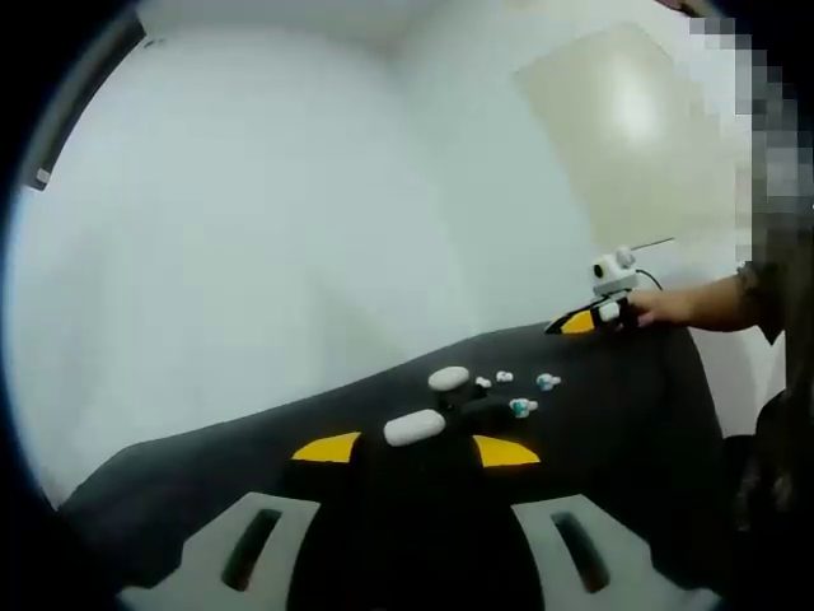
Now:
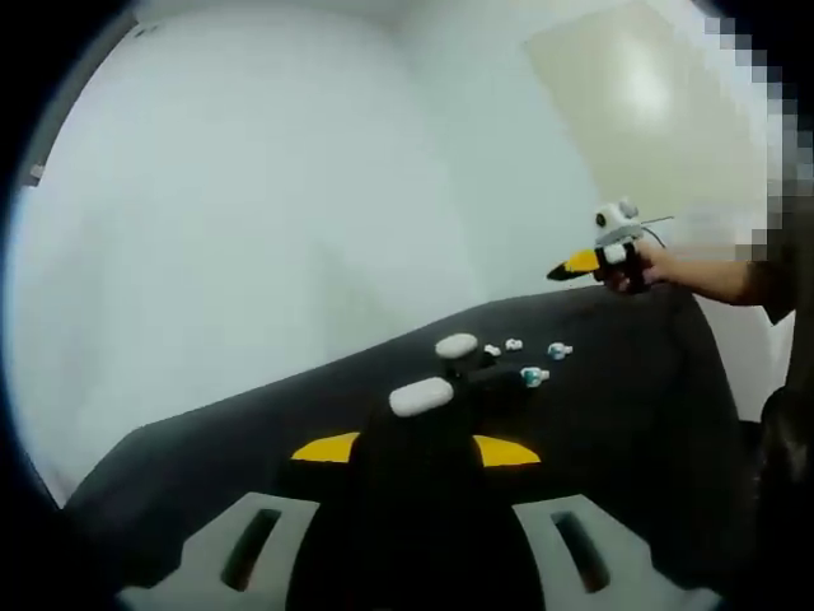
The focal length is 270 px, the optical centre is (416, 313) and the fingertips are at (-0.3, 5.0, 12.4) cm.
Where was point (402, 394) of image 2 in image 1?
[395, 425]
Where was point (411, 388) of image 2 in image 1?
[404, 420]
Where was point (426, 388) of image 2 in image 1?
[419, 419]
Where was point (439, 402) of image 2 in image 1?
[431, 433]
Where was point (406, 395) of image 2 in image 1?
[399, 426]
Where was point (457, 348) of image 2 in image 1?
[449, 380]
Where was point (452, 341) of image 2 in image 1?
[444, 374]
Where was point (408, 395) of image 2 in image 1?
[402, 426]
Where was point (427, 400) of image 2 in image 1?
[420, 430]
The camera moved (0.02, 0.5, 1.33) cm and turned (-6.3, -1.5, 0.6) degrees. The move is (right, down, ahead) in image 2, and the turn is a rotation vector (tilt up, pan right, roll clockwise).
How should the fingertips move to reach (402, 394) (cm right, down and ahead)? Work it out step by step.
In image 1: (395, 425)
Lens distortion: small
With the camera's turn undone = (395, 425) rotated by (6.3, 1.5, -0.6) degrees = (404, 392)
Disparity in x = 404 - 402 = 2 px, too small to triangulate
Estimated depth ≈ 23.8 cm
Right of the camera ≈ -1.3 cm
Down from the camera ≈ 7.4 cm
From the fingertips = (right, down, depth) - fingertips = (-1.3, 7.4, 23.8) - (-0.3, 5.0, 12.4) = (-1.0, 2.4, 11.4) cm
Between the fingers? no
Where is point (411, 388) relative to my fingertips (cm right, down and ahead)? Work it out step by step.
In image 1: (404, 420)
Lens distortion: small
With the camera's turn undone = (404, 420) rotated by (6.3, 1.5, -0.6) degrees = (412, 387)
Disparity in x = 412 - 411 = 1 px, too small to triangulate
Estimated depth ≈ 24.5 cm
Right of the camera ≈ -0.5 cm
Down from the camera ≈ 7.0 cm
From the fingertips = (right, down, depth) - fingertips = (-0.5, 7.0, 24.5) - (-0.3, 5.0, 12.4) = (-0.2, 2.0, 12.1) cm
Between the fingers? no
